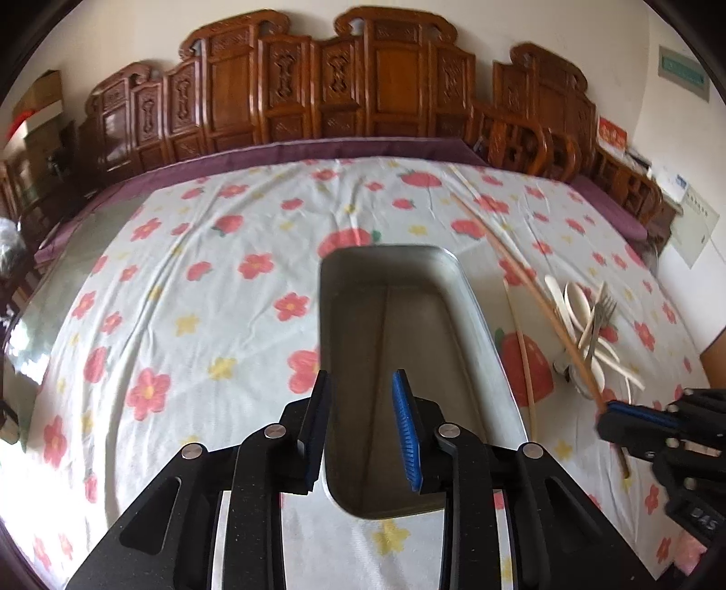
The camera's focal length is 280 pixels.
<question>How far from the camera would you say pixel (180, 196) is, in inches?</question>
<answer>17.6 in.</answer>
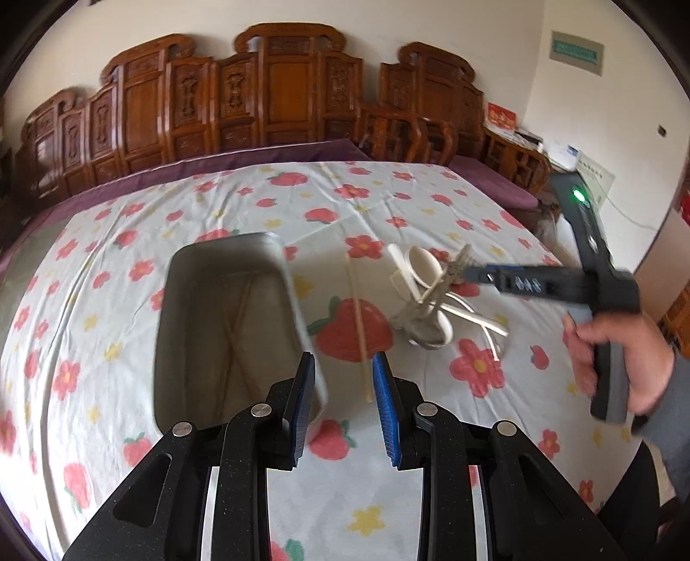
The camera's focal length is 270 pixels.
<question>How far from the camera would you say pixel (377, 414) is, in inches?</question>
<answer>8.1 in.</answer>
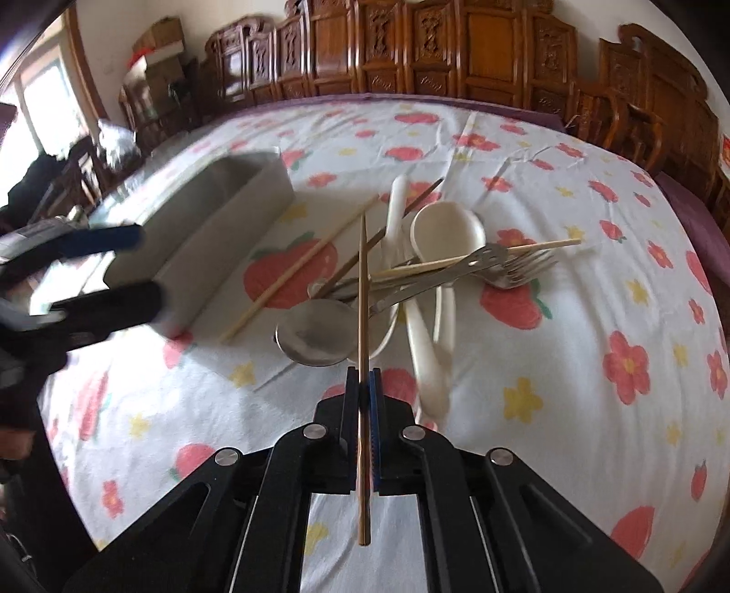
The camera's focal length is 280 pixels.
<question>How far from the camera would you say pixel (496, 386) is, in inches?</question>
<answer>5.7 in.</answer>
